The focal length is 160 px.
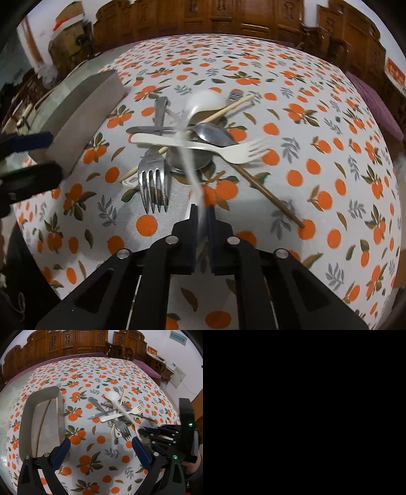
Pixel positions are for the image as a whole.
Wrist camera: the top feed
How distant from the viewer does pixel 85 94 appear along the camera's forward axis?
0.799 feet

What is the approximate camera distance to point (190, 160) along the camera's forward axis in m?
0.147

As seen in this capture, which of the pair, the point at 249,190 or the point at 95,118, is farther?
the point at 95,118

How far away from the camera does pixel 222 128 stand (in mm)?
162

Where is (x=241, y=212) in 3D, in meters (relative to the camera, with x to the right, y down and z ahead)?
(0.034, 0.036, 0.131)

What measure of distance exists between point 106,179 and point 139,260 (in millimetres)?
127

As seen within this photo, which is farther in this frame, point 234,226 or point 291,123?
point 291,123

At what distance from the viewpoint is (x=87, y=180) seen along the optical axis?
161 mm

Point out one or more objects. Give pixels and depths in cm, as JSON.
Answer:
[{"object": "white plastic fork", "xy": [203, 147], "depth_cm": 15.1}, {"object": "metal fork", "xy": [153, 183], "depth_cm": 13.8}, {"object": "long white plastic spoon", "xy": [193, 174], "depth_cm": 14.3}, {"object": "pale chopstick", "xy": [223, 110], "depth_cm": 17.2}, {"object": "dark chopstick", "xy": [269, 193], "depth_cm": 13.4}]

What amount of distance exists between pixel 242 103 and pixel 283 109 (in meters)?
0.061

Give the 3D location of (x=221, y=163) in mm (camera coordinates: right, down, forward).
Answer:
(19, -8, 155)

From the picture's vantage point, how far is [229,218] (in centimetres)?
12.9

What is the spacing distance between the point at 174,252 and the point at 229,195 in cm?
8.0

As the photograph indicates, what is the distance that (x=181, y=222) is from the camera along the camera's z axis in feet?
0.320

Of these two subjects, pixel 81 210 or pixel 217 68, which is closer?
pixel 81 210

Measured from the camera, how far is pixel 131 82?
269 mm

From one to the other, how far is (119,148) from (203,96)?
0.407 feet

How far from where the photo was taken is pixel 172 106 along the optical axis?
0.207 meters
